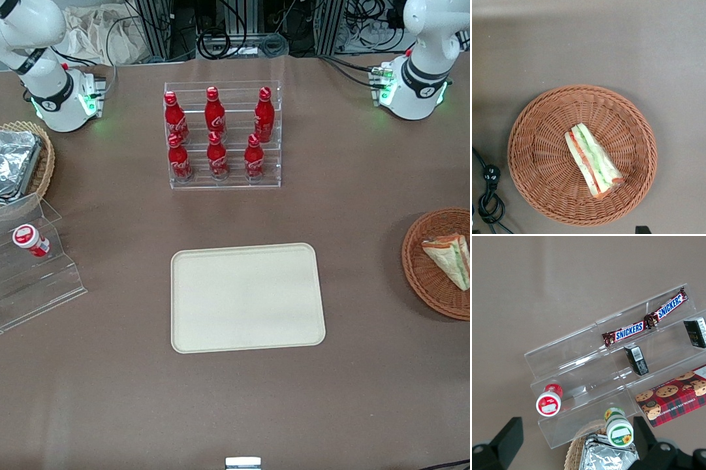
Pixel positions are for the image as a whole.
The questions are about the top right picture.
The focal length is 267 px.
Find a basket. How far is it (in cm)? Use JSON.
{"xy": [540, 175], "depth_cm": 56.6}
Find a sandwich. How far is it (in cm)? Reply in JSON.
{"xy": [592, 160], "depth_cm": 51.8}
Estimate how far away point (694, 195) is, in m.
0.582
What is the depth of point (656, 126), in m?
0.553
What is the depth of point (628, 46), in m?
0.521
